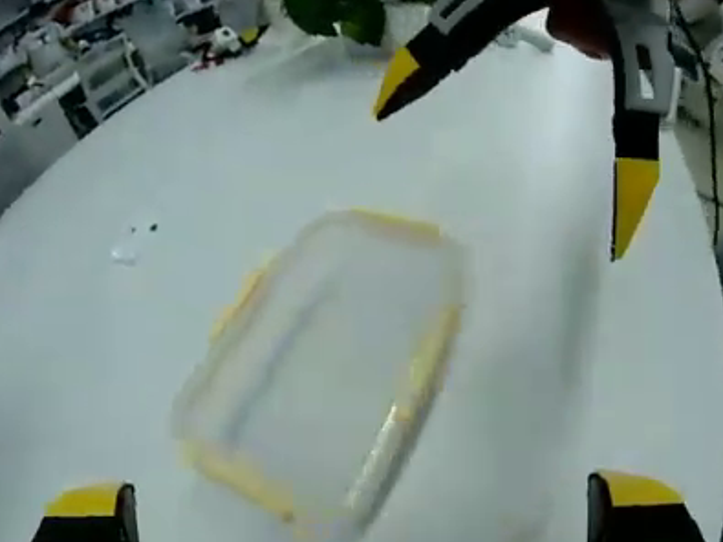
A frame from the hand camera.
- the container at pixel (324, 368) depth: 26.0 centimeters
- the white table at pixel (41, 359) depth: 29.5 centimeters
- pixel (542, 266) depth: 29.6 centimeters
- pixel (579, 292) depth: 27.5 centimeters
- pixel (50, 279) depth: 38.0 centimeters
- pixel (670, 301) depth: 25.5 centimeters
